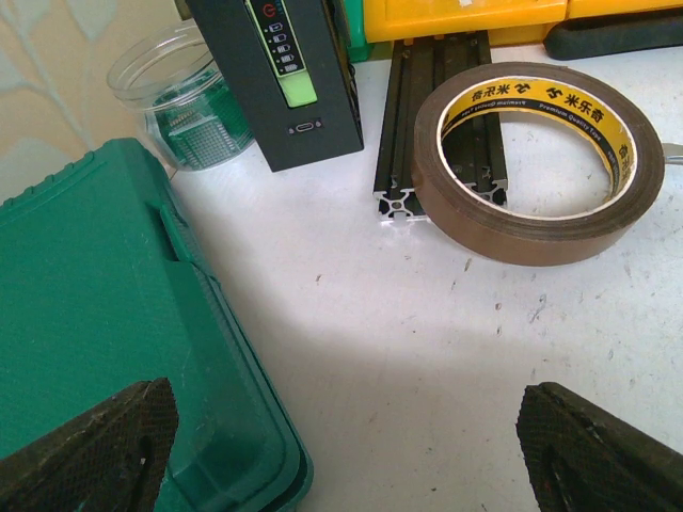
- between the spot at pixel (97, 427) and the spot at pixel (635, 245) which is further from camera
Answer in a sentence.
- Of the spot at pixel (97, 427) and the spot at pixel (635, 245), the one with the larger depth is the spot at pixel (635, 245).
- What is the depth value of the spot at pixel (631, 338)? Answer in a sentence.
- The depth of the spot at pixel (631, 338) is 14 centimetres.
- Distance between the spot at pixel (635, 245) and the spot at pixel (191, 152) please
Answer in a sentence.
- Between the spot at pixel (635, 245) and the spot at pixel (191, 152), the distance is 25 centimetres.
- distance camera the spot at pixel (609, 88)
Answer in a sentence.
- The camera sees the spot at pixel (609, 88) at a depth of 18 centimetres.
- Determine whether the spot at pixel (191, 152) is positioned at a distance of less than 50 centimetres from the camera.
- Yes.
